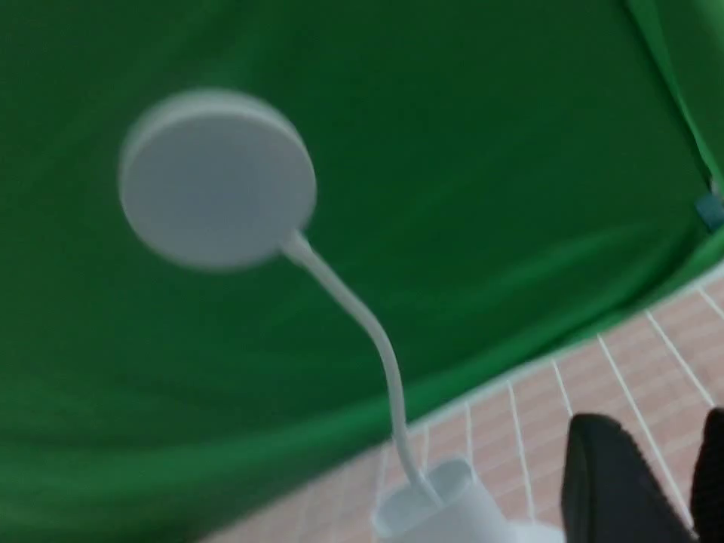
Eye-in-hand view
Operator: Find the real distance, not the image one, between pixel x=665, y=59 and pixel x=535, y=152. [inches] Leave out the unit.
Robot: 5.3
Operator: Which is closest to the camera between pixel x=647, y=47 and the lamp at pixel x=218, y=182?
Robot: lamp at pixel x=218, y=182
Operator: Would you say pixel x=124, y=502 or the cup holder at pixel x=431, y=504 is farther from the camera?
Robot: pixel x=124, y=502
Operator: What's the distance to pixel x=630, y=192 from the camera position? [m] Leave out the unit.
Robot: 0.632
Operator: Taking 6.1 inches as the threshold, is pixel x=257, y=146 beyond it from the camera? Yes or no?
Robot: Yes.
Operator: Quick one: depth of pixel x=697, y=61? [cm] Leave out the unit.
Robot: 59.2
